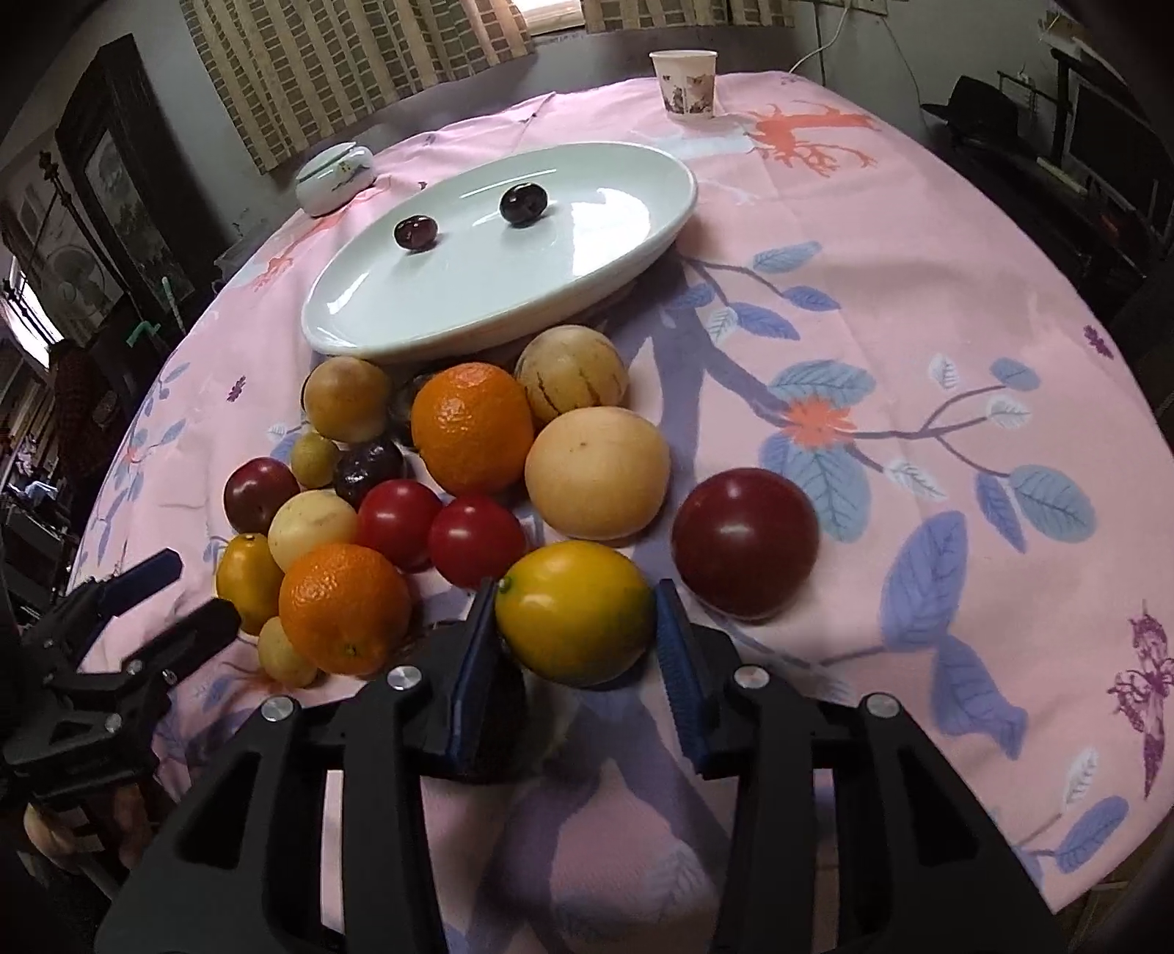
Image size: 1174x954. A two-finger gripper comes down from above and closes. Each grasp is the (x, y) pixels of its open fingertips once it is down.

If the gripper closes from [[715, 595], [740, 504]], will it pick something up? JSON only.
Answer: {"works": false, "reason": "too_narrow"}

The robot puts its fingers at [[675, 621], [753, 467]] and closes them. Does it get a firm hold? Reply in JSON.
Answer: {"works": true}

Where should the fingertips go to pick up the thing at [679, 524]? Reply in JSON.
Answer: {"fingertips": [[701, 689], [749, 434]]}

